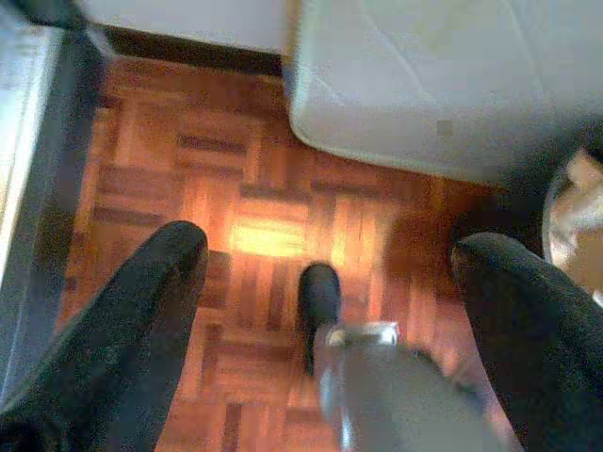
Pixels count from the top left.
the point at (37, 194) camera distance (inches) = 22.0
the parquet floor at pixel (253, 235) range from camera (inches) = 26.1
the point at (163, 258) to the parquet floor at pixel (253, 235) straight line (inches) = 23.1
